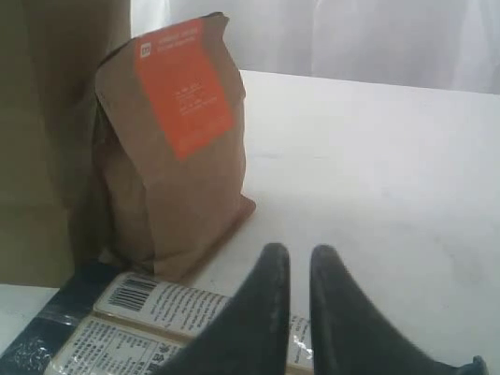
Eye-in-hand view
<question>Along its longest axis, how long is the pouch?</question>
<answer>18.2 cm</answer>
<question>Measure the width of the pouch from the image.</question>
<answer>11.7 cm</answer>
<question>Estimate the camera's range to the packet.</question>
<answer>29.2 cm</answer>
